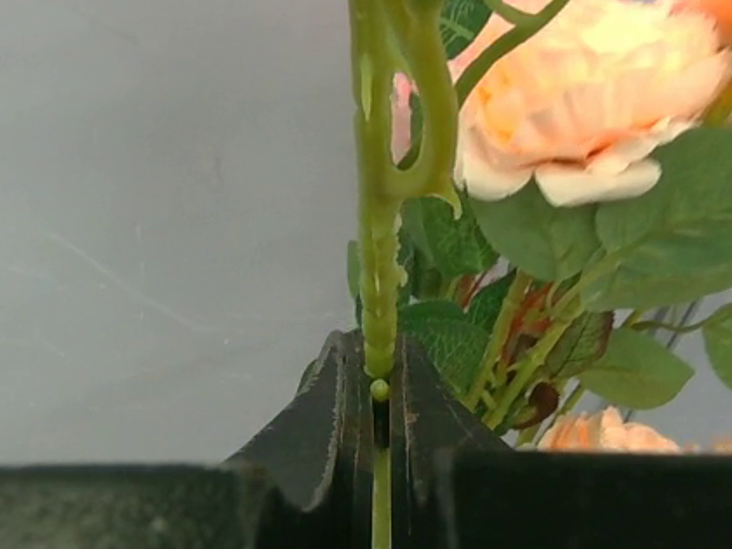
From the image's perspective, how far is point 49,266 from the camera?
1.009ft

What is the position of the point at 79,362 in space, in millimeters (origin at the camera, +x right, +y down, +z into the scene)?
(-145, 44, 351)

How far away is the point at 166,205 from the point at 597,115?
0.726 feet

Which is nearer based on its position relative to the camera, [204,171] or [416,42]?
[416,42]

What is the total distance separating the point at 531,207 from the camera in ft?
0.533

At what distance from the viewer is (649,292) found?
6.41 inches

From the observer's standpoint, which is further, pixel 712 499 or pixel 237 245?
pixel 237 245

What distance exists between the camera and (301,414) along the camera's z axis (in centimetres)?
10.0

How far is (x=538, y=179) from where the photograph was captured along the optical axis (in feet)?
0.472

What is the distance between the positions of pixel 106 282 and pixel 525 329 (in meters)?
0.212

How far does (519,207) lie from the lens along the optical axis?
0.539 feet

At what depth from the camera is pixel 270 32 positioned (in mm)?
282

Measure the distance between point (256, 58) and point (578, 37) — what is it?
0.173 m

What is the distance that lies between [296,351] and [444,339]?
24.8 centimetres

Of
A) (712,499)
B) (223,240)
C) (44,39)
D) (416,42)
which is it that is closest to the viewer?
(712,499)

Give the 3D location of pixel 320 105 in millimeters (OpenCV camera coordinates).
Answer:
(-20, -77, 312)

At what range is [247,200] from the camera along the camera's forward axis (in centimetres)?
32.8

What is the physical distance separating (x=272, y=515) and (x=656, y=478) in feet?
0.070

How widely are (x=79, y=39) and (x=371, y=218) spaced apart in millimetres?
195

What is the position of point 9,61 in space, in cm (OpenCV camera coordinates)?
(-12.9, -7.7, 25.0)

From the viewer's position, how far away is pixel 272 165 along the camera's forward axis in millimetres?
322

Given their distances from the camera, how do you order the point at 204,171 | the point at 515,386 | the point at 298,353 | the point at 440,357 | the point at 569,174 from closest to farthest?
1. the point at 569,174
2. the point at 440,357
3. the point at 515,386
4. the point at 204,171
5. the point at 298,353
